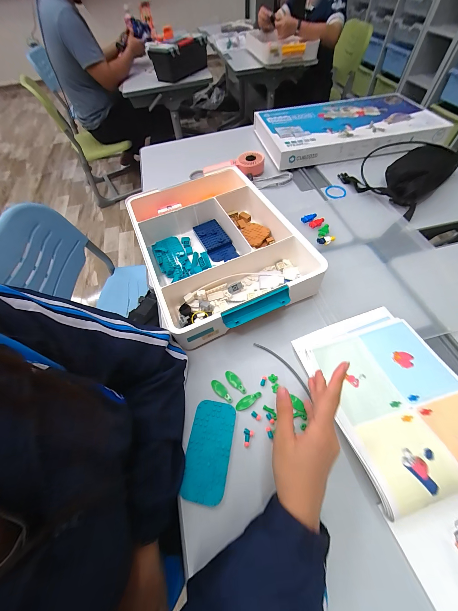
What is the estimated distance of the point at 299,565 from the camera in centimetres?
21.2

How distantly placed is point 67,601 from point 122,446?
0.321ft

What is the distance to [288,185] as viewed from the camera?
0.669 m

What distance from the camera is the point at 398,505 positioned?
0.278 m

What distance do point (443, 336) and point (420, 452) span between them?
21.6 centimetres

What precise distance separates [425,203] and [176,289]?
674 mm

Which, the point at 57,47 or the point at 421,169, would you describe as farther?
the point at 57,47

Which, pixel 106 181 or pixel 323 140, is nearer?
pixel 323 140

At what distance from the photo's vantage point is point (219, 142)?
92.3 centimetres

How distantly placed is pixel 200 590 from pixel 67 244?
34.29 inches

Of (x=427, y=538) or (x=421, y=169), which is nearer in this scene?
(x=427, y=538)

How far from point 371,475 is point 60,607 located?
1.068 ft

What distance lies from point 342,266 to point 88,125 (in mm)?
1850

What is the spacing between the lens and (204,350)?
1.414 ft

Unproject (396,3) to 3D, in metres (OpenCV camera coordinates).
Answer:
(1.192, -2.148, 1.647)

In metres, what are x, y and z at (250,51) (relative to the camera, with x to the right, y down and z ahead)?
(0.144, -1.686, 1.539)

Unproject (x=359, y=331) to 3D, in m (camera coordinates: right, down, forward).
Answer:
(0.232, 0.046, 0.412)

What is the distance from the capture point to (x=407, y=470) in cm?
28.3

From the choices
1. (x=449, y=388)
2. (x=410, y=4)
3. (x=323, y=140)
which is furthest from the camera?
(x=410, y=4)

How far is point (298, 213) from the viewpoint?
60.8 cm

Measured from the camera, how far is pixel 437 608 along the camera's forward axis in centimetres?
24.7

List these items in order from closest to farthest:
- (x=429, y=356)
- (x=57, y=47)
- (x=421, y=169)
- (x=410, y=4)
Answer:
(x=429, y=356), (x=421, y=169), (x=57, y=47), (x=410, y=4)

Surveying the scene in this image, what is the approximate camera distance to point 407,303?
453 millimetres
